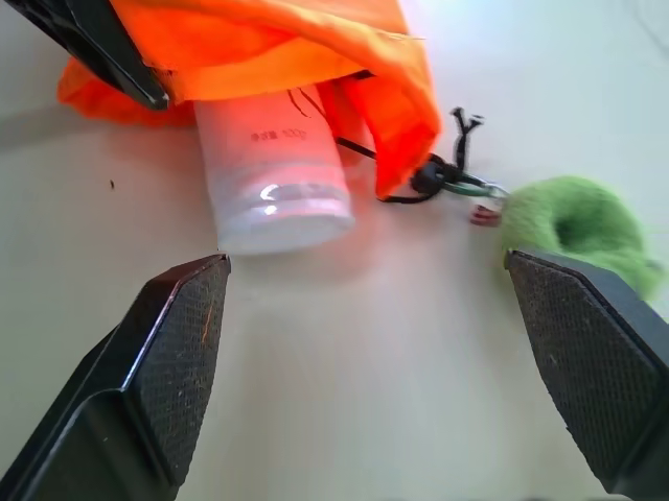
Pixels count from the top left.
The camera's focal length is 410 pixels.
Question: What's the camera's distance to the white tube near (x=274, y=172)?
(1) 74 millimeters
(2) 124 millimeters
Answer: (2)

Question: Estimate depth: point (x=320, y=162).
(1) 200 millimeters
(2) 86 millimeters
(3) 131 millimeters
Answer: (3)

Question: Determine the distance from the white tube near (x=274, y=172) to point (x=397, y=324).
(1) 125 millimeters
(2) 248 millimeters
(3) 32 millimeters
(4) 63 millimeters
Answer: (4)

